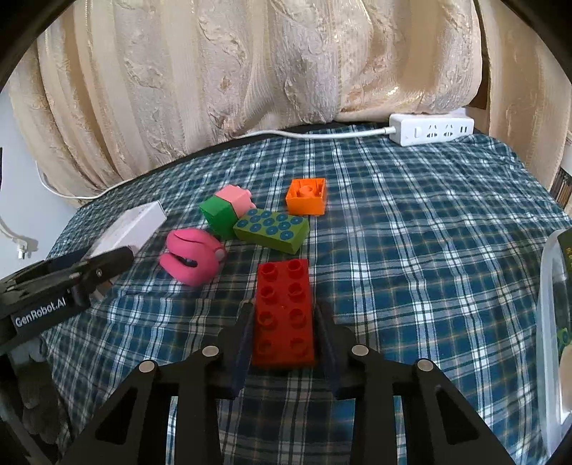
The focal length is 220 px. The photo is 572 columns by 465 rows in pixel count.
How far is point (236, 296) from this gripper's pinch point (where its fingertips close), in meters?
0.046

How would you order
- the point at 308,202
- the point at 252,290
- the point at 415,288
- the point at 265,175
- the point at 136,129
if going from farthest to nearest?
the point at 136,129 → the point at 265,175 → the point at 308,202 → the point at 252,290 → the point at 415,288

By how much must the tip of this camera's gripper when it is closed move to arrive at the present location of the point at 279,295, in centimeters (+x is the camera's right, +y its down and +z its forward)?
(-0.6, -1.2, -0.8)

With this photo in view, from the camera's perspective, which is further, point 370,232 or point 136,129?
point 136,129

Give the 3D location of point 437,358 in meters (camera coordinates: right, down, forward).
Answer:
(0.087, 0.062, 0.095)

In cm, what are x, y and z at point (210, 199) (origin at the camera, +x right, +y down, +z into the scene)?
(-7.3, -4.9, 19.6)

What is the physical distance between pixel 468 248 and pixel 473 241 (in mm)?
11

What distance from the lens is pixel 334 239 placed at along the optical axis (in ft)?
0.565

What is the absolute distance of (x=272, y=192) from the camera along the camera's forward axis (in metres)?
0.236

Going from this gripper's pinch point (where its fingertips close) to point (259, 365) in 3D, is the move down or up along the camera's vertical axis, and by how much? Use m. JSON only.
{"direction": "down", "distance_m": 0.020}

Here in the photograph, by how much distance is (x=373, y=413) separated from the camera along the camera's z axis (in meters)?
0.046

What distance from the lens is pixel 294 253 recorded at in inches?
6.61

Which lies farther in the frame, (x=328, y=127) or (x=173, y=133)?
(x=173, y=133)

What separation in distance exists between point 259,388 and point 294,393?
0.067ft

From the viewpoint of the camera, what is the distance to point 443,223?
0.516ft

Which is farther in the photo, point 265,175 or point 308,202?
point 265,175

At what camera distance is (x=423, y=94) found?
20.3 centimetres

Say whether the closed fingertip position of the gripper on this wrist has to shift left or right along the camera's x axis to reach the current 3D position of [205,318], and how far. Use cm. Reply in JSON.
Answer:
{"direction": "left", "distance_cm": 6.0}

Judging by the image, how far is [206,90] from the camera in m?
0.304

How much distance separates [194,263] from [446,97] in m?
0.373

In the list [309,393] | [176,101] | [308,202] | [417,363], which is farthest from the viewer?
[176,101]

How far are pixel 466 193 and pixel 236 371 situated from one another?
258 millimetres

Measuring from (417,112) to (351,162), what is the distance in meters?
0.144

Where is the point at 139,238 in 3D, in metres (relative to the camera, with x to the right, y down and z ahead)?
(-0.120, -0.011, 0.149)

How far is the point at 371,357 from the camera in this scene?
0.229ft

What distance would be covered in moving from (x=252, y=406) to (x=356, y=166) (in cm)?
25.7

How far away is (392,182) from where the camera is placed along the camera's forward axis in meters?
0.208
